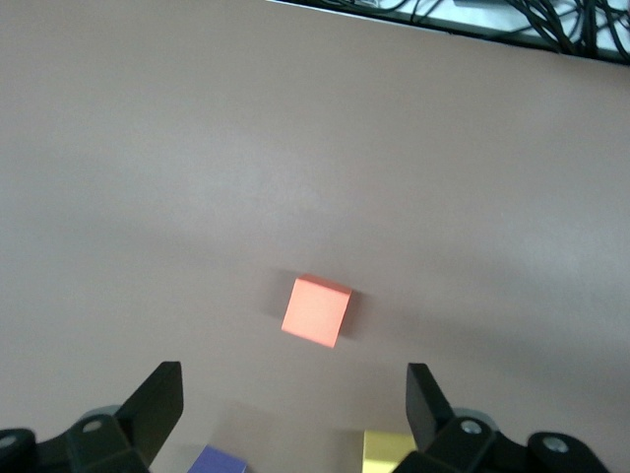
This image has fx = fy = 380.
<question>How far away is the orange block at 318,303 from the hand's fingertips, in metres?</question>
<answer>0.258 m</answer>
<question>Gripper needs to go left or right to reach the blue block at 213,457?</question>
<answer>Left</answer>
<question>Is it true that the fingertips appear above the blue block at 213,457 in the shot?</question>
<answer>Yes</answer>
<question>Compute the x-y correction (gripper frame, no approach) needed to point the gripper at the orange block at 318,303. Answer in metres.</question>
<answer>Right 0.010 m, down 0.029 m</answer>
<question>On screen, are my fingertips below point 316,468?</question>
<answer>No</answer>
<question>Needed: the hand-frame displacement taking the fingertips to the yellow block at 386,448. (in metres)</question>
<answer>Right 0.090 m, down 0.206 m, forward 0.264 m</answer>
